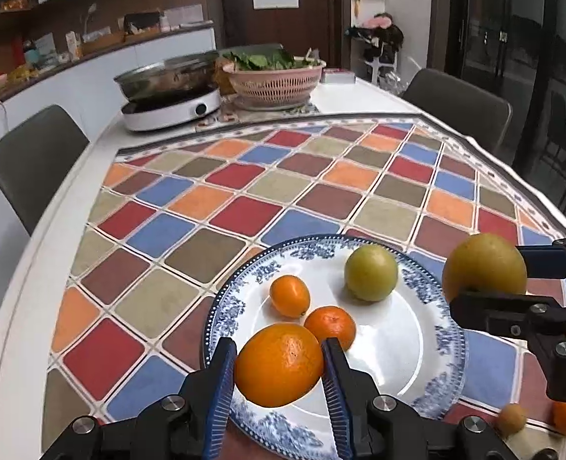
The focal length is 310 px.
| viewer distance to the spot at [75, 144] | 29 inches. |
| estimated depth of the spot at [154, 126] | 24 inches. |
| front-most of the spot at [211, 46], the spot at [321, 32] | The spot at [211, 46]. |
